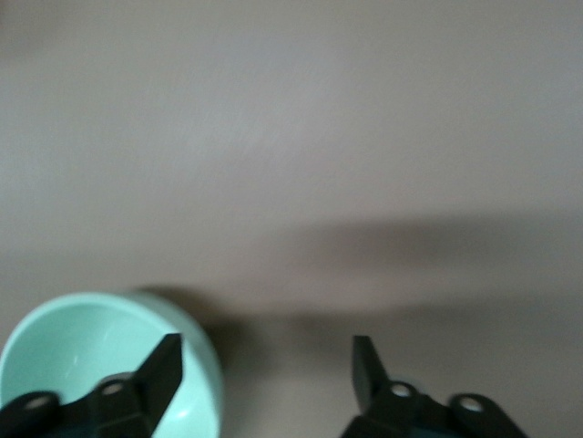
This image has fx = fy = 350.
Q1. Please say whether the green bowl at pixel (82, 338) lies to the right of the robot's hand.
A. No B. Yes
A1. A

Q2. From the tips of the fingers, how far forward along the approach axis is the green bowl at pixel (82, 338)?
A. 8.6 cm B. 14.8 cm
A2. A

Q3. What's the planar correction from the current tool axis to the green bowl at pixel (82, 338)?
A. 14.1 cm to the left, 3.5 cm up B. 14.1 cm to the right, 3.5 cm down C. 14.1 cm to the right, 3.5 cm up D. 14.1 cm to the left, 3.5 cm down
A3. D

